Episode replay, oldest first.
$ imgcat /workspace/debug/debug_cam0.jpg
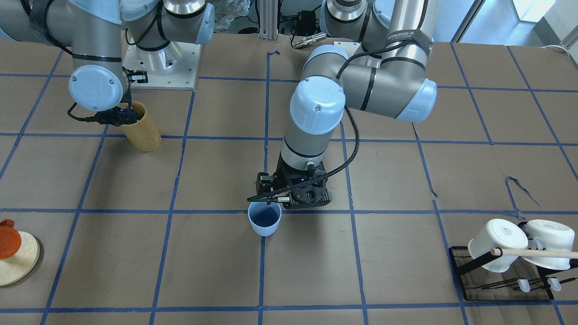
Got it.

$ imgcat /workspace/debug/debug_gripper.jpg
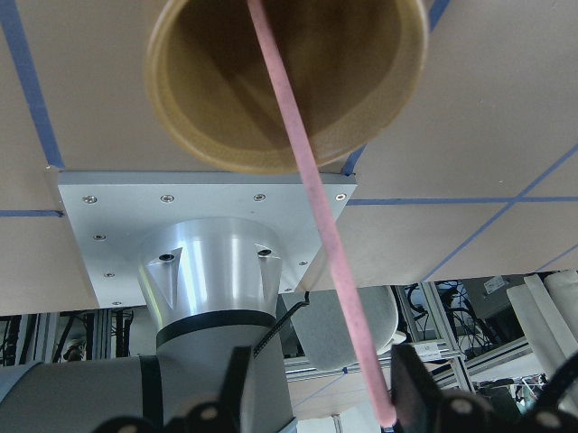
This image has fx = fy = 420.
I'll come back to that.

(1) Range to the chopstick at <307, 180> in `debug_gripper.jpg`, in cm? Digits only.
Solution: 14.2
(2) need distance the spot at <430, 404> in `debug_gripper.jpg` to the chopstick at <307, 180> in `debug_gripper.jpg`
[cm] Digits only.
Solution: 7.7
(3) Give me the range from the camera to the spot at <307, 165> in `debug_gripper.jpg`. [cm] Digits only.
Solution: 14.3
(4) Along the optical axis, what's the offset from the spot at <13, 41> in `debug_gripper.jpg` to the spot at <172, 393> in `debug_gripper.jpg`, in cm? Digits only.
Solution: 9.5
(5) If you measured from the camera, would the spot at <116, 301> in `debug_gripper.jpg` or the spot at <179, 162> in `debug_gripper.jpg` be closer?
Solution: spot at <179, 162> in `debug_gripper.jpg`
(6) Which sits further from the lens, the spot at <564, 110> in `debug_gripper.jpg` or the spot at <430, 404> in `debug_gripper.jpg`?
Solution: spot at <564, 110> in `debug_gripper.jpg`
